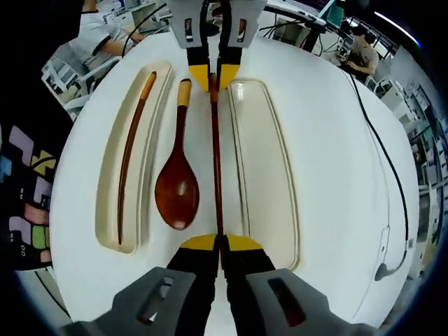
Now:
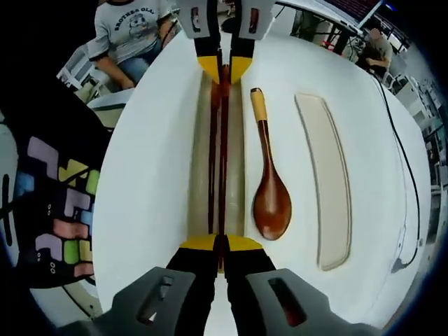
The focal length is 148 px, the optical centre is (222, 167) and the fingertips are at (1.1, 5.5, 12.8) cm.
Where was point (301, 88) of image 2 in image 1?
[240, 74]
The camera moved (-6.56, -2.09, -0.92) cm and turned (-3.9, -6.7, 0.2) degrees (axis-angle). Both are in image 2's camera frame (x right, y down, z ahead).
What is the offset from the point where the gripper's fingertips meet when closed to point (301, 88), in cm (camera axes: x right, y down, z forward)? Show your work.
Same point in image 1: (240, 74)
Lens distortion: too large to triangulate
Estimated depth ≈ 17.7 cm
Right of the camera ≈ 11.9 cm
Down from the camera ≈ -12.0 cm
Offset = (right, down, depth) - fingertips = (11.9, -12.0, 17.7) - (1.1, 5.5, 12.8) = (10.8, -17.5, 4.9) cm
Between the fingers? no
